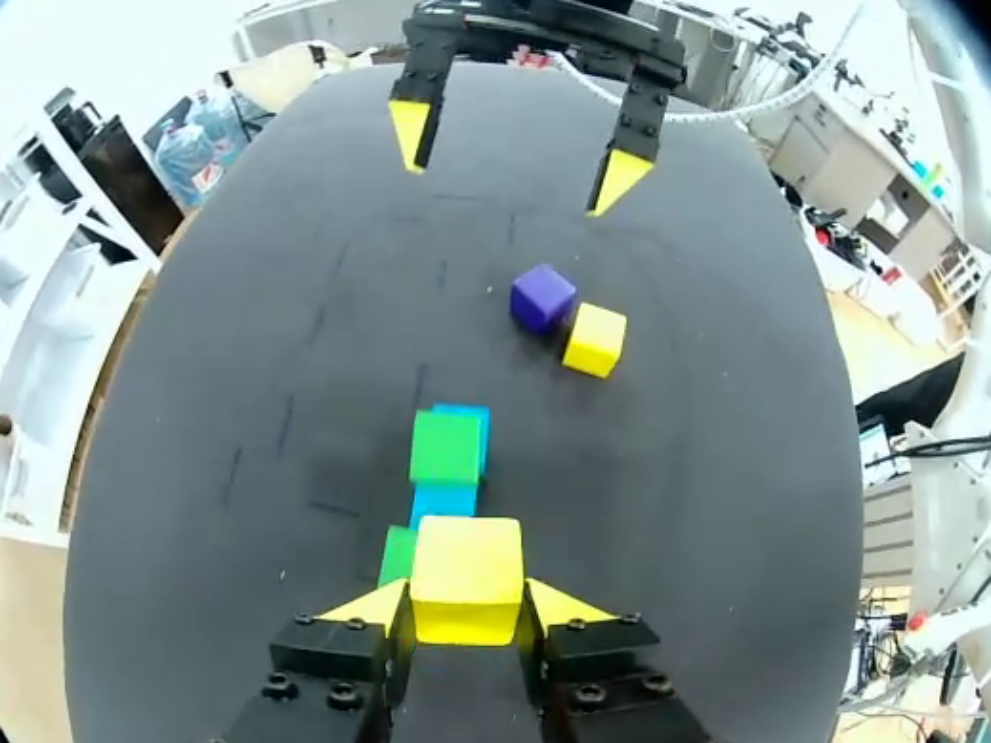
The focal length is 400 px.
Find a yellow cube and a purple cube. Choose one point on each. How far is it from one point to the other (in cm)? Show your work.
Yellow cube: at (466, 587), depth ~ 10.1 cm
Purple cube: at (543, 295), depth ~ 23.4 cm
Offset across the image ~ 13.4 cm
Depth offset = 23.4 - 10.1 = 13.3 cm
Total distance = sqrt(offset across the image**2 + depth offset**2) = sqrt(13.4**2 + 13.3**2) = 18.9 cm
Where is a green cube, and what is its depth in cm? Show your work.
Pixel: (443, 457)
Edges: (444, 484), (448, 414)
Span in pixels = sqrt((448 - 444)**2 + (484 - 414)**2) = 70 px
Physical span ~ 3.2 cm
Depth = focal length * physical span / span in pixels = 400 * 3.2 / 70 = 18.3 cm
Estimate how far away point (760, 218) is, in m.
0.306
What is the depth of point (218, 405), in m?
0.251
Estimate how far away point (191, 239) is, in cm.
30.9
